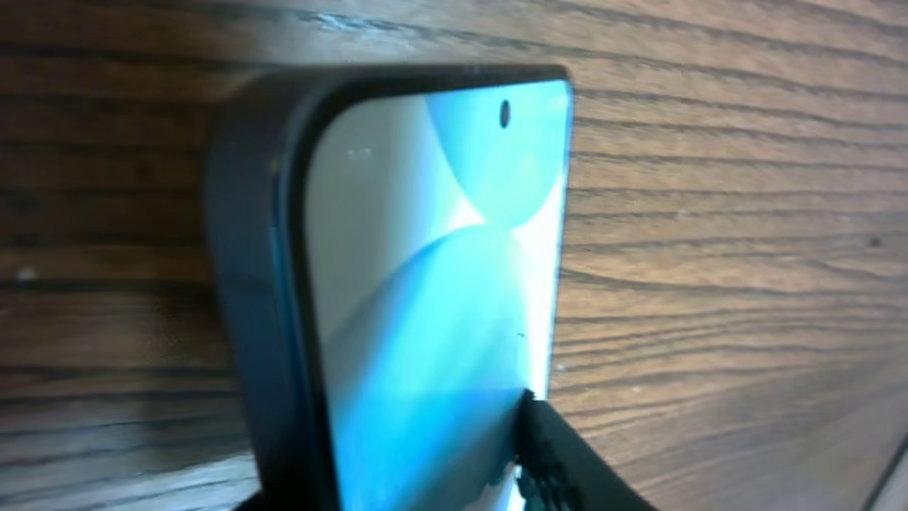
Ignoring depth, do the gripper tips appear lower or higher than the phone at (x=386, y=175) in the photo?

lower

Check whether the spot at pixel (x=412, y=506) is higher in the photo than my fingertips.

no

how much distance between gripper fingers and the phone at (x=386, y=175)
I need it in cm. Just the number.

5.7

